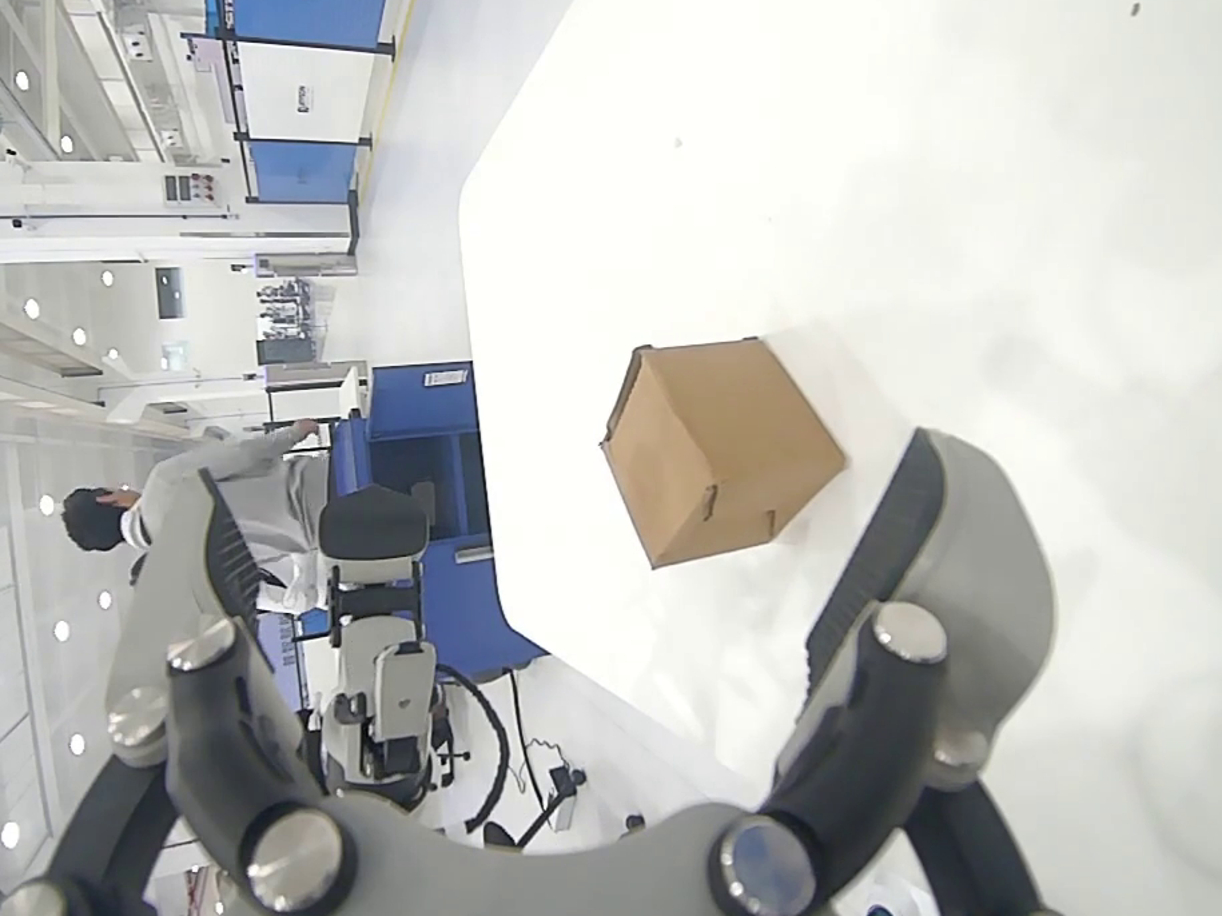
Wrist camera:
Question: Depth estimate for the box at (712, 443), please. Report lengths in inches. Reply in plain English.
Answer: The depth of the box at (712, 443) is 12.2 in.

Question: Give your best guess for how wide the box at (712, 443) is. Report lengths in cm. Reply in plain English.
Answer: A gripper closing on the box at (712, 443) needs an opening of about 10.8 cm.

